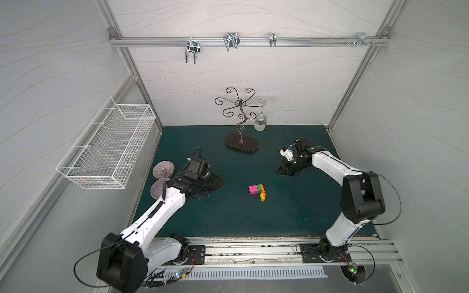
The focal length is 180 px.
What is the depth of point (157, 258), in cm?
51.9
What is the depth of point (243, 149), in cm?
112.5
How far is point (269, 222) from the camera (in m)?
0.84
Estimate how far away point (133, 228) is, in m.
0.43
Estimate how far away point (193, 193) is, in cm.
60.4
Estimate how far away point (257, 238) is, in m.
0.82
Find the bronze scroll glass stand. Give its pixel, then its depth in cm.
(237, 141), 112.9 cm
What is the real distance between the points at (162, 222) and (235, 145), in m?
0.71
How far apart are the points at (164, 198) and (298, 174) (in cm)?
59.9
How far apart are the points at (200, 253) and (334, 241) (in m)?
0.53
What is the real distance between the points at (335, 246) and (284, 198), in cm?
30.3
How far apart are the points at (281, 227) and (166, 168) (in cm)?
67.5
